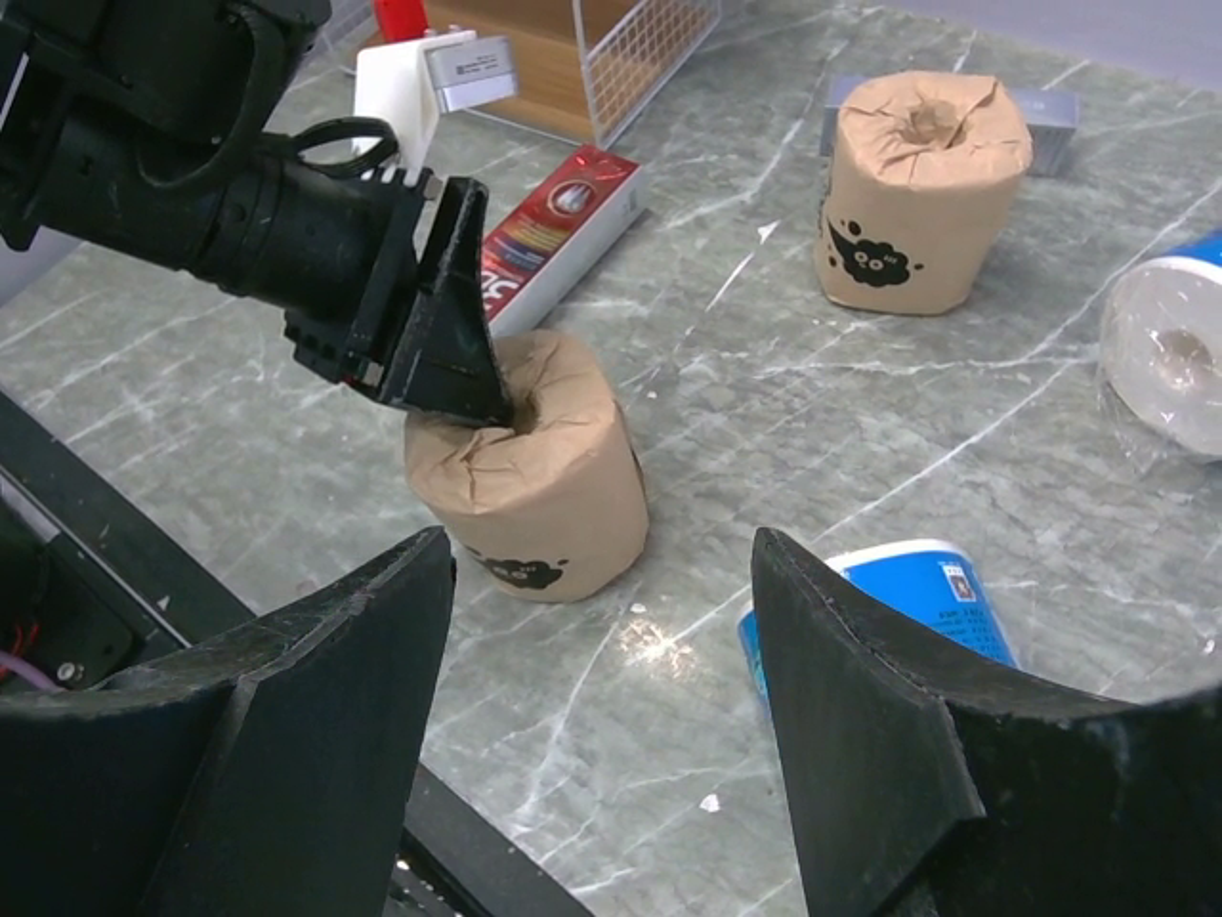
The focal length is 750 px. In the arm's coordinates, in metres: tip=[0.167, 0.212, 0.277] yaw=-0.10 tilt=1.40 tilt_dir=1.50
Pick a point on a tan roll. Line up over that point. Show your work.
Tan roll: at (930, 161)
Spot straight below the gripper: (698, 755)
Error right in the picture ≈ 0.146 m
Error up in the picture ≈ 0.286 m
Picture right, in the arm's axes = (cos(yaw), sin(yaw)) = (cos(-0.10), sin(-0.10)) = (0.995, -0.100)
Picture up, in the arm's axes = (-sin(yaw), cos(yaw)) = (0.100, 0.995)
Move = error right × picture right + error up × picture up = 0.146 × (0.995, -0.100) + 0.286 × (0.100, 0.995) = (0.174, 0.270) m
New position = tip + move = (0.167, 0.212) + (0.174, 0.270) = (0.341, 0.482) m
Length of the move = √(0.174² + 0.270²) = 0.321 m
Already lined up (within 0.02 m)? 0.321 ≥ 0.02, so no
